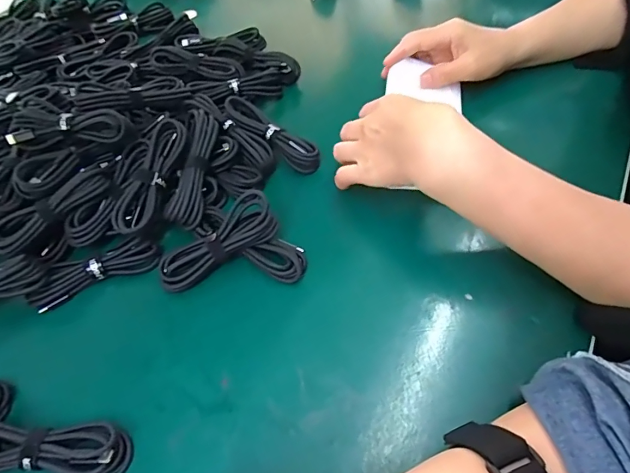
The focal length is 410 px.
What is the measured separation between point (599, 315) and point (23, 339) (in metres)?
0.460

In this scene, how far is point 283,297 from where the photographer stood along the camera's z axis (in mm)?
342

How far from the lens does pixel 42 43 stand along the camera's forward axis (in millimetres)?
542

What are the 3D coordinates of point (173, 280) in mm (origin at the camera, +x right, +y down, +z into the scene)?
(-118, 37, 344)

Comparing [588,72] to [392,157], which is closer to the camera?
[392,157]

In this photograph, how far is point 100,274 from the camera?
0.355m

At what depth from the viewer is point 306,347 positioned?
12.56 inches

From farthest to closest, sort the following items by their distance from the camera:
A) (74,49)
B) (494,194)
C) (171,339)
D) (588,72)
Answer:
(74,49), (588,72), (171,339), (494,194)

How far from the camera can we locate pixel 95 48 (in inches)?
20.96

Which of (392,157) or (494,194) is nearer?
(494,194)

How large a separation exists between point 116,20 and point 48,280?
0.409 metres

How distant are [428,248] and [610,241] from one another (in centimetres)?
13.0

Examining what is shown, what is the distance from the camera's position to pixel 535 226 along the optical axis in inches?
11.11

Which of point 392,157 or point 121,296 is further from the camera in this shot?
point 121,296

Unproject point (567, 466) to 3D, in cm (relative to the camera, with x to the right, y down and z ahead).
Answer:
(12.0, 10.9, 19.6)

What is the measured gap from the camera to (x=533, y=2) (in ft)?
2.414

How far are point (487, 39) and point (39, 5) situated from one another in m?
0.622

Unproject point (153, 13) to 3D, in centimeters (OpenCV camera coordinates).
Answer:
(-22.5, -31.0, 57.5)

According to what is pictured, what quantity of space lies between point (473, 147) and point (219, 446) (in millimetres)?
265

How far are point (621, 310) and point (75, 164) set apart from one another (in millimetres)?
455

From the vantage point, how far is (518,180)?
274 mm

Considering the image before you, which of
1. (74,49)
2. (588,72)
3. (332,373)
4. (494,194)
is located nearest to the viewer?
(494,194)

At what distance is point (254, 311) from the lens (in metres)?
0.340
